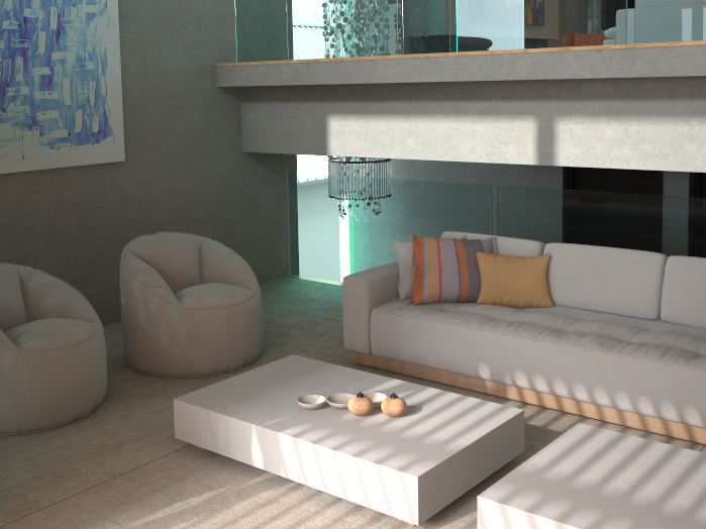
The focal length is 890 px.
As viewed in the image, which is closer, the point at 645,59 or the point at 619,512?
the point at 619,512

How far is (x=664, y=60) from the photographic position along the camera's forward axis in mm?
5126

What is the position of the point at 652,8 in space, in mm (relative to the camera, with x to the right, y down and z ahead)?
(1789, -1526, 5307)

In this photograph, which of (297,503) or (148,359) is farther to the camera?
(148,359)

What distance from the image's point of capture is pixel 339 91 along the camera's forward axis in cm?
693

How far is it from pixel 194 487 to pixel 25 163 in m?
2.95

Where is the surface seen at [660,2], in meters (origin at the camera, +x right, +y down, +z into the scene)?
(1.82, -1.55, 5.28)

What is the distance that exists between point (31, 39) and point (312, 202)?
295 cm

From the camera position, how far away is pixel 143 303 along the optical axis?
5491mm

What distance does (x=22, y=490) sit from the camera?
13.3 feet

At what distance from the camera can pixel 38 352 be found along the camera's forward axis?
4.65m

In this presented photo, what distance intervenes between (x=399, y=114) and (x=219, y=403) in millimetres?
3022

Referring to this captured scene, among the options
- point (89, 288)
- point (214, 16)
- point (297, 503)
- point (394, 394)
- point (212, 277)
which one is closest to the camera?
point (297, 503)

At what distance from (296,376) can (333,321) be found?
6.56ft

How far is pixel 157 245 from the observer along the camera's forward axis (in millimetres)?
5907

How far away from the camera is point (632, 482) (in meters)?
3.58

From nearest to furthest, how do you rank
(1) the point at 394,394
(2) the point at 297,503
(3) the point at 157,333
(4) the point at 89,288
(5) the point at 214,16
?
(2) the point at 297,503 → (1) the point at 394,394 → (3) the point at 157,333 → (4) the point at 89,288 → (5) the point at 214,16

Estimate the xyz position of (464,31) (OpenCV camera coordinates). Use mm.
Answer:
(770, -1604, 6085)

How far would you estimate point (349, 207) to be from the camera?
25.3ft

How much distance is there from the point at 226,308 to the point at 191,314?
0.23 m

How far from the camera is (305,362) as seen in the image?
5.02 metres

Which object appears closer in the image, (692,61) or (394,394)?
(394,394)

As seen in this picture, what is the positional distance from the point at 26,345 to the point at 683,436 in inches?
131
